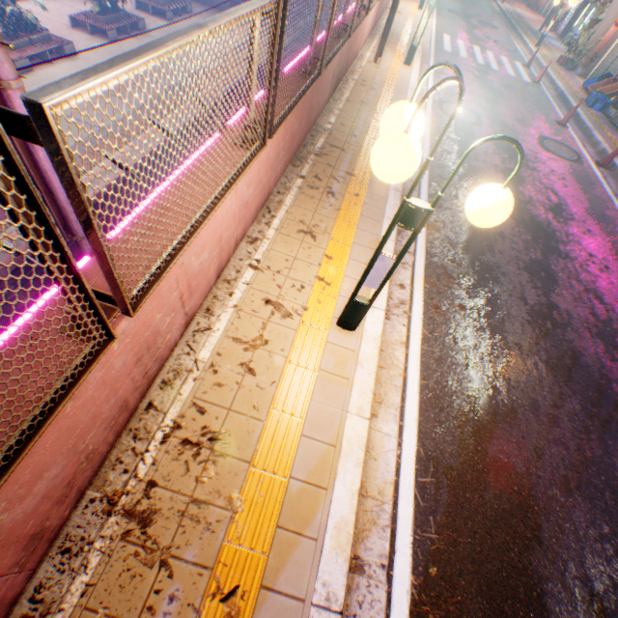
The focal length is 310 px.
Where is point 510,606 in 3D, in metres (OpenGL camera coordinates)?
(1.65, -2.45, -2.54)

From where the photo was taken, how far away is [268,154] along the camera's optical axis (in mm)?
3697

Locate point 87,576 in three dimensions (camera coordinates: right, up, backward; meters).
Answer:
(-1.41, -1.70, -1.96)

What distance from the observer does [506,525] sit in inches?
114

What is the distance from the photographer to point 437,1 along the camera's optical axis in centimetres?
2152

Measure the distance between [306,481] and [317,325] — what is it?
5.02 feet

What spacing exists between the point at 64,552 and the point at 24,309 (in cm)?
1158

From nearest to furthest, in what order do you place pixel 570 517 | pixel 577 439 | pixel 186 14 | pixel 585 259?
pixel 570 517 < pixel 577 439 < pixel 585 259 < pixel 186 14

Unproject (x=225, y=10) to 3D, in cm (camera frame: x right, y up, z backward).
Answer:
(-761, 2722, -2814)

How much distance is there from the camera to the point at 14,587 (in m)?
1.73

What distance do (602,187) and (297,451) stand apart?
10748 mm

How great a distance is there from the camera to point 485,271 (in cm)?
505

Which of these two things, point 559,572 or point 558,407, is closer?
point 559,572

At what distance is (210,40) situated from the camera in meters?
1.70

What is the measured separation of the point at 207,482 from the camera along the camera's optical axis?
2.39m

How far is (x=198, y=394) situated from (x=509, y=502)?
3.16 metres

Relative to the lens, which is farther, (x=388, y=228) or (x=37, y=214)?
(x=388, y=228)

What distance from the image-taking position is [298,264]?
3.93 meters

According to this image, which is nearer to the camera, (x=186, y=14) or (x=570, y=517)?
(x=570, y=517)

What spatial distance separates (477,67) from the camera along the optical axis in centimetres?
1302

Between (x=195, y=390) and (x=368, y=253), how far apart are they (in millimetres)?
2861

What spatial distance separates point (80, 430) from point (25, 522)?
48cm

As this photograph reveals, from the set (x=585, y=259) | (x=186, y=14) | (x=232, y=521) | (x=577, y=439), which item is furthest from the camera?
(x=186, y=14)
